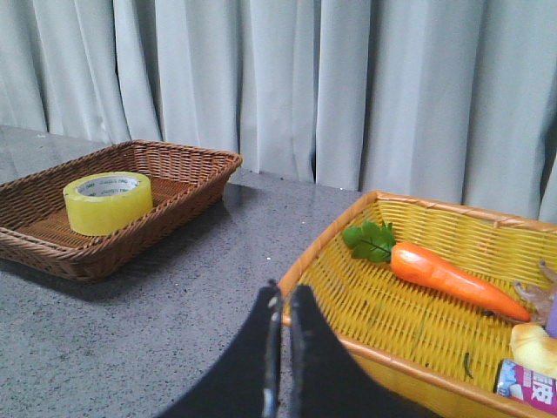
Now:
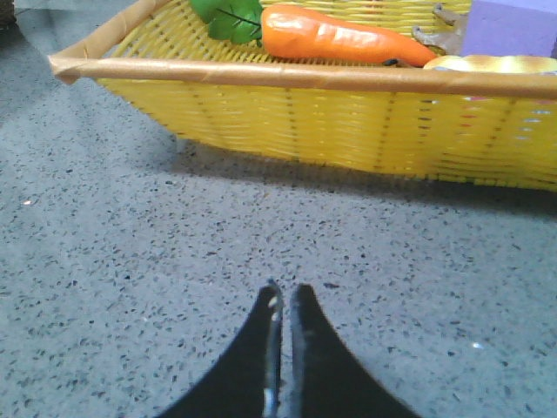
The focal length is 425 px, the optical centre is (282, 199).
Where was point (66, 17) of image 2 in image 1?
[253, 198]
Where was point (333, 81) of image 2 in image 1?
[423, 378]
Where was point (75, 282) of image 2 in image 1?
out of view
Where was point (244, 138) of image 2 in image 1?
hidden
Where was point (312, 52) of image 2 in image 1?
[426, 284]
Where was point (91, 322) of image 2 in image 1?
out of view
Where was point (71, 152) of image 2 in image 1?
hidden
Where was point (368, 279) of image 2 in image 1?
out of view
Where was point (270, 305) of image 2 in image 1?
on the gripper
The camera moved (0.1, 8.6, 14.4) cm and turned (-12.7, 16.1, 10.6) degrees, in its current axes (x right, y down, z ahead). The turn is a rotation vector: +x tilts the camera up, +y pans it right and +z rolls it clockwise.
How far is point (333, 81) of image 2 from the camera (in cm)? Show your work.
In image 1: (423, 378)
Lens distortion: small
With the camera's turn undone = (423, 378) rotated by (12.7, -16.1, -10.6) degrees = (313, 253)
Shift in y = 253 - 81 = 172 px
Pixels from centre = 253 - 199 = 54 px
Depth = (focal length × move down - pixels from centre × move ahead) / shift = (425 × 8.6 - 54 × 14.4) / 172 = (3655 - 777.6) / 172 = 2877.4 / 172 = 16.7 cm
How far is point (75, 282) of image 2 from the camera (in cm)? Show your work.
In image 1: out of view, so can't triangulate
Depth by eye ≈ 18.0 cm
